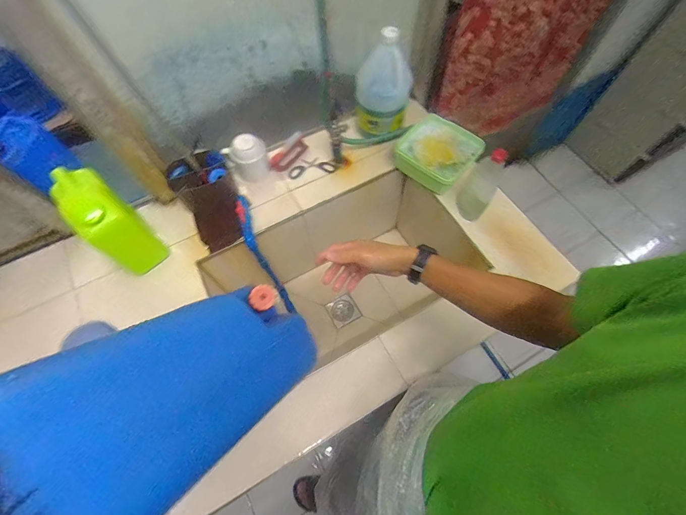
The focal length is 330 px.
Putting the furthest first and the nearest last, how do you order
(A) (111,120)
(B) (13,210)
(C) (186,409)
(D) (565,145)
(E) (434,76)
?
(D) (565,145), (E) (434,76), (B) (13,210), (A) (111,120), (C) (186,409)

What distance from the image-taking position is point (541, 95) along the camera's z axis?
141.2cm

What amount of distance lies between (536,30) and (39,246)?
160.1 centimetres

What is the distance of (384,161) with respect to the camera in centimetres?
98.0

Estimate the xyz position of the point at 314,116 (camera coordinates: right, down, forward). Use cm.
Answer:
(-8.3, -41.1, 95.2)

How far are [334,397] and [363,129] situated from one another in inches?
43.76

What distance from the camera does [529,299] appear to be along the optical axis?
46.9 cm

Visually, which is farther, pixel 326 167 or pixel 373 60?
pixel 326 167

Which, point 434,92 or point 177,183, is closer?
point 177,183

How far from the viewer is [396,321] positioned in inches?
45.97

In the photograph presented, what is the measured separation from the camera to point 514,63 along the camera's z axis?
1199 millimetres

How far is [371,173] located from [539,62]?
33.25 inches

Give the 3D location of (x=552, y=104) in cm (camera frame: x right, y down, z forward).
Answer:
(96.3, -70.1, 149.5)

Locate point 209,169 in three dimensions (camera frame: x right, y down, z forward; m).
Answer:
(-0.351, -0.231, 0.855)

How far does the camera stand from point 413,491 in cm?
42.3

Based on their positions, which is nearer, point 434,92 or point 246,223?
point 246,223

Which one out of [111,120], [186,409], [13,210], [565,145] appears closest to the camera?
[186,409]

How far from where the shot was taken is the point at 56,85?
58.9 cm

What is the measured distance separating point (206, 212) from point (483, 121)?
1.301m

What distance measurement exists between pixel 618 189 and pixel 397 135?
1915mm

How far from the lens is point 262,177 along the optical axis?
94.0cm

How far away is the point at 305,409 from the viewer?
4.801 feet

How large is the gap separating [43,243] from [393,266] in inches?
35.26
